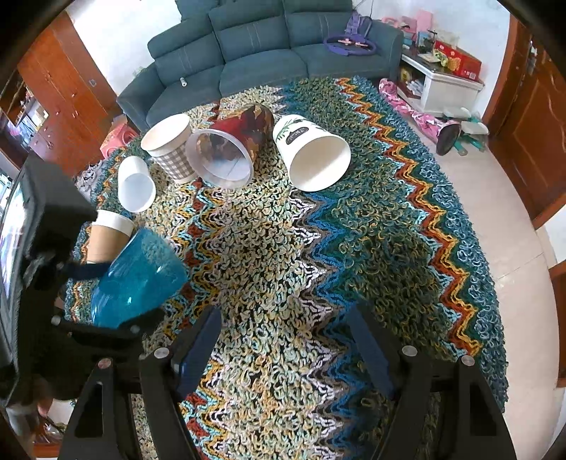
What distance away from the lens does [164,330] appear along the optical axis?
0.20 m

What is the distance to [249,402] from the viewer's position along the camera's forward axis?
16.3 cm

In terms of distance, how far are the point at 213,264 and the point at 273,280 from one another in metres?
0.07

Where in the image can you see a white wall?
[120,21]

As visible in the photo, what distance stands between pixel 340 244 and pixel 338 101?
0.911 feet

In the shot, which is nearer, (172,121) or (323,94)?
(172,121)

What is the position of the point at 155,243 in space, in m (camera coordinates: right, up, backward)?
(-0.110, 0.005, -0.160)

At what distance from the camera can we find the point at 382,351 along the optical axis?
7.4 cm

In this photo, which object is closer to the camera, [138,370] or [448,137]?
[138,370]

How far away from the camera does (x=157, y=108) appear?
1.08 metres

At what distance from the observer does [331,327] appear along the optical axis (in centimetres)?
18.1

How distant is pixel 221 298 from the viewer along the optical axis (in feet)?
0.68

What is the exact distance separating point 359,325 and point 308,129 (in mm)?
187

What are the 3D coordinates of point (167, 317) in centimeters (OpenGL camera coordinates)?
(-13.1, -7.5, -20.8)

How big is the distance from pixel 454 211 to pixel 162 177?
1.370 ft

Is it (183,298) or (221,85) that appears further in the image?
(221,85)

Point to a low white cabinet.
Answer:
[442,84]

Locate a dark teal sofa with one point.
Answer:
[255,49]

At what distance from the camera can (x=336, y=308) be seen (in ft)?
0.62

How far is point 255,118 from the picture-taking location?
23.1cm

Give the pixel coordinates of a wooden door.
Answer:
(531, 134)
